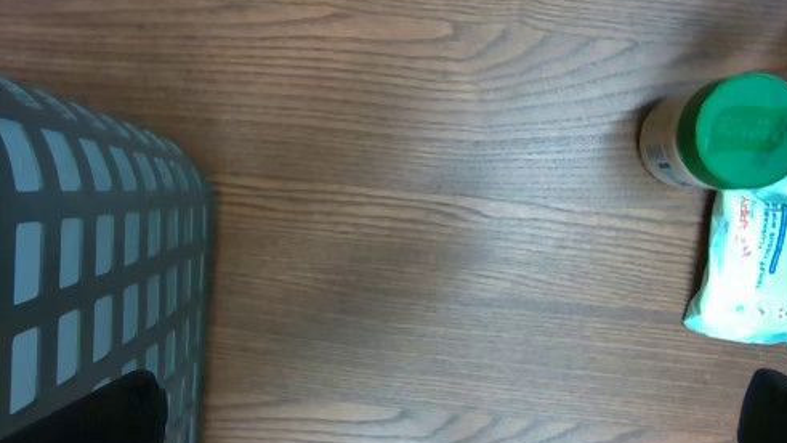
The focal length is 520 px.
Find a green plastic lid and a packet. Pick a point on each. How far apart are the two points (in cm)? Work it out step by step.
Green plastic lid: pixel (744, 121), depth ≈ 29.3 cm
Packet: pixel (768, 220), depth ≈ 35.4 cm
Difference in the image plane ≈ 7.8 cm
Depth difference = 35.4 − 29.3 = 6.1 cm
Distance = √(difference in the image plane² + depth difference²) = √(7.8² + 6.1²) = 9.9 cm
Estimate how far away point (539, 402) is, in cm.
39.3
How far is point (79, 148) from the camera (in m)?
0.20
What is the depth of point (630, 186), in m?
0.38
